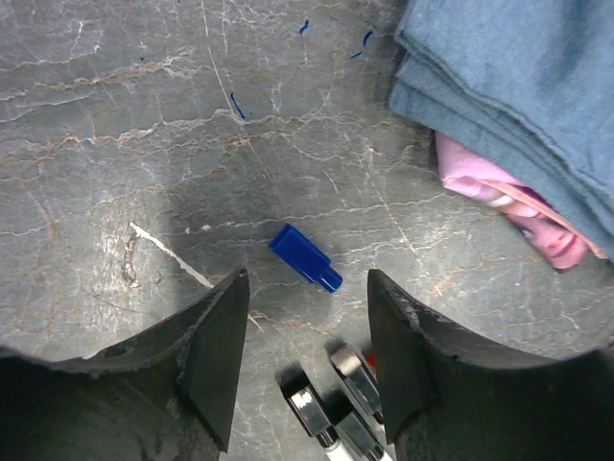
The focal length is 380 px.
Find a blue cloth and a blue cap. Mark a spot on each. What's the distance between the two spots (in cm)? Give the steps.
Blue cloth: at (510, 77), depth ≈ 13.8 cm
Blue cap: at (291, 245), depth ≈ 14.9 cm
Gap in the image plane ≈ 10.3 cm
Depth gap = 14.9 − 13.8 = 1.1 cm
Straight-line distance = √(gap in the image plane² + depth gap²) = √(10.3² + 1.1²) = 10.4 cm
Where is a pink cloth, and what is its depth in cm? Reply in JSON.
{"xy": [465, 173], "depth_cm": 15.4}
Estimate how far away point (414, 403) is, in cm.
8.2
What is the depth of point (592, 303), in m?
0.213
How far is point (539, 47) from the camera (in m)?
0.144
